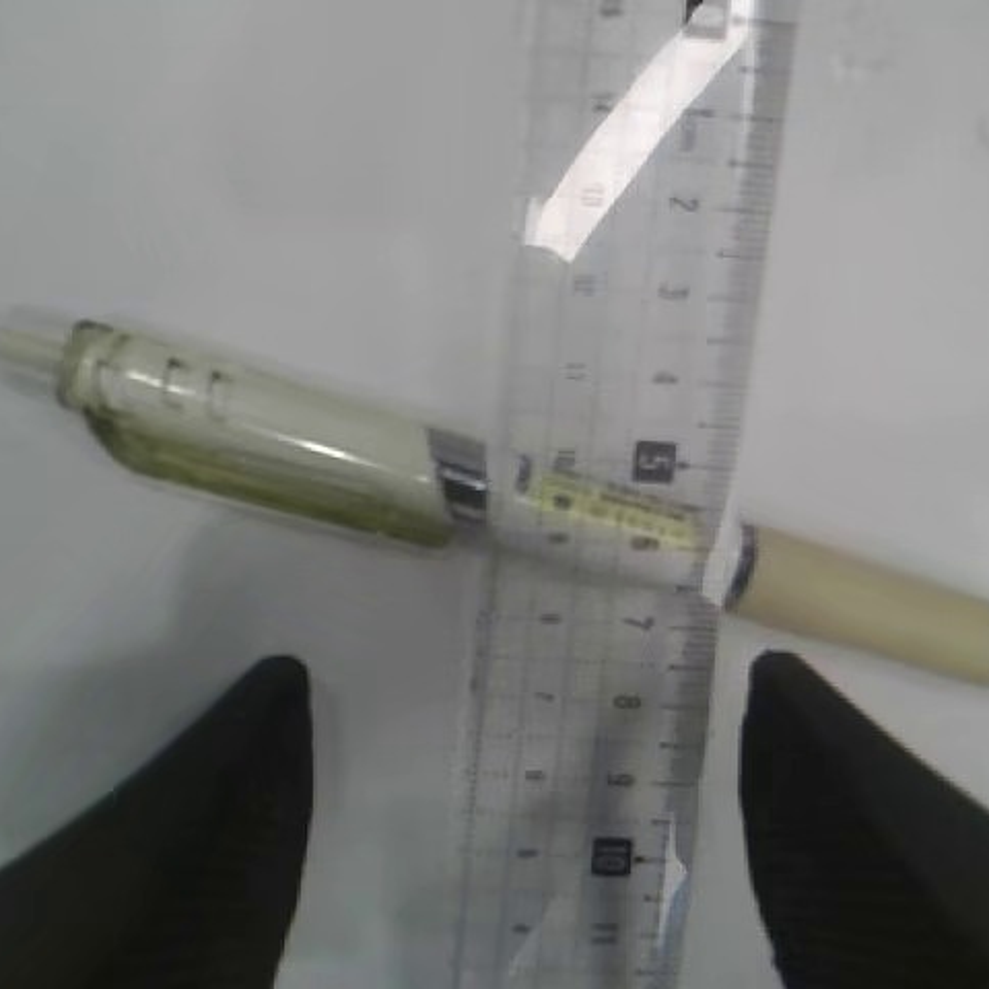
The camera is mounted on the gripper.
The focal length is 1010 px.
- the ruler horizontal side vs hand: right
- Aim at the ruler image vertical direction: up
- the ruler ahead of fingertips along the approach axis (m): 0.023
